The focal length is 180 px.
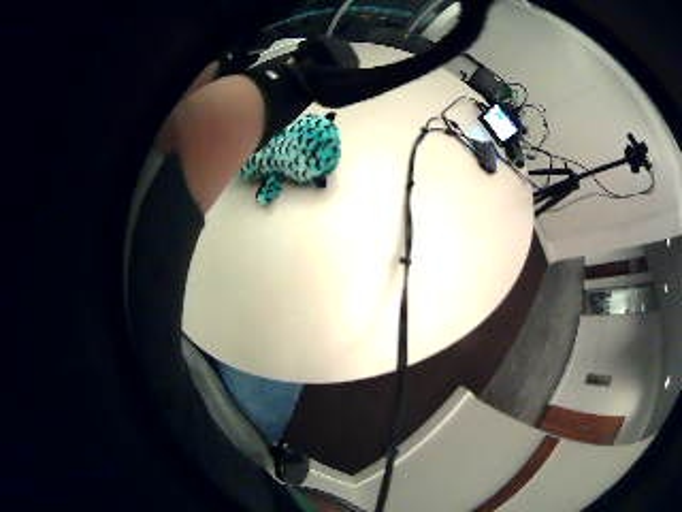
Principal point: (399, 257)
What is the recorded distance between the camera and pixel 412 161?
0.260 meters
